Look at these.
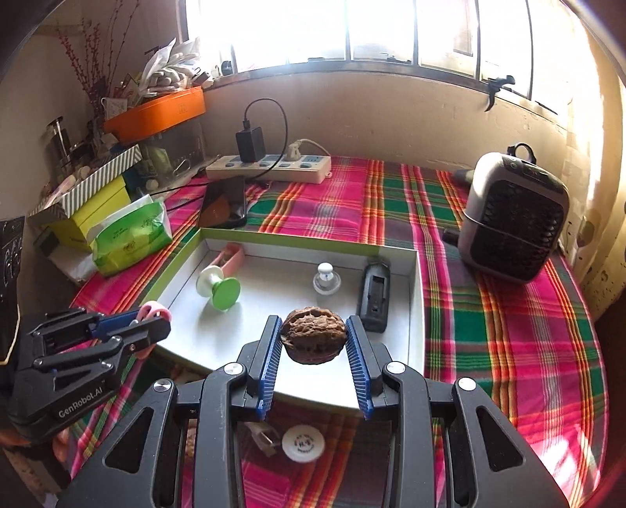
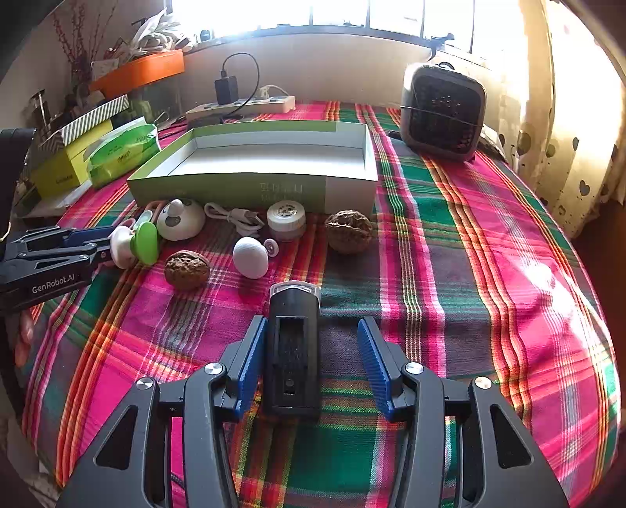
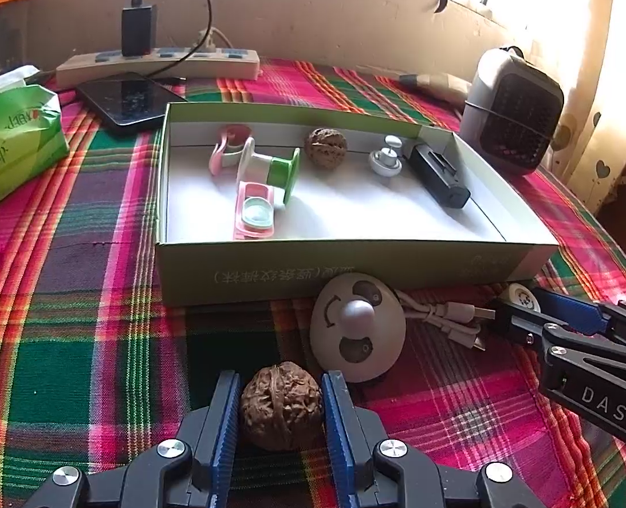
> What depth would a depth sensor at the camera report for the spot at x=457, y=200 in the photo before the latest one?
Approximately 8.3 inches.
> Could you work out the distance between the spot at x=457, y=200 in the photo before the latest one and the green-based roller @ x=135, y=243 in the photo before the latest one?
The distance is about 11.4 inches.
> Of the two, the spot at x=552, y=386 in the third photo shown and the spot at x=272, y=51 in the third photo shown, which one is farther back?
The more distant is the spot at x=272, y=51 in the third photo shown.
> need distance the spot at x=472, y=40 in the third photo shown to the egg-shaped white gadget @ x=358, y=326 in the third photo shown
I get 27.8 inches.
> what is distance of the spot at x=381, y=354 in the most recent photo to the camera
5.2 inches.
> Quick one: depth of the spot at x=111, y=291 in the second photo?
5.5 inches from the camera.
